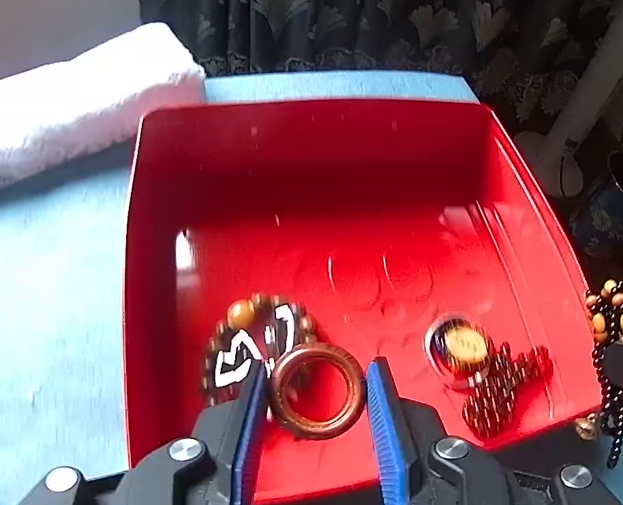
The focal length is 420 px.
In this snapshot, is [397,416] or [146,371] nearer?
[397,416]

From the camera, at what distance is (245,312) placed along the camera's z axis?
23.6 centimetres

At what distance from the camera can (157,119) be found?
246mm

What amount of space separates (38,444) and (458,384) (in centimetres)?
25.6

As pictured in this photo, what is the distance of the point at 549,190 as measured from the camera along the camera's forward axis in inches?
42.24

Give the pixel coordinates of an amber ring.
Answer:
[315,390]

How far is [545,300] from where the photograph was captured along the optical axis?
24.8 cm

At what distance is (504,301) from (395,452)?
9.17 inches

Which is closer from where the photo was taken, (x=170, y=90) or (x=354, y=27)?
(x=170, y=90)

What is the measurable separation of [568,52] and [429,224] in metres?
1.056

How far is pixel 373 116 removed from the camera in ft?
0.929

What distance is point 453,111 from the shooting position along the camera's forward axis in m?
0.284

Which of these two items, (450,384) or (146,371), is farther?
(450,384)

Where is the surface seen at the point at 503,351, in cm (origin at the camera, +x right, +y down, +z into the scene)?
(12.2, 6.2, 24.0)

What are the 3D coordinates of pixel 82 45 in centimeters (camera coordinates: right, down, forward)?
(-47.1, -42.7, 69.0)

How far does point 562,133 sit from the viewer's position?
39.76 inches

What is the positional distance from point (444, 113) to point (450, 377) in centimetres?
18.6

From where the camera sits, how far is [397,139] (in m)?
0.306
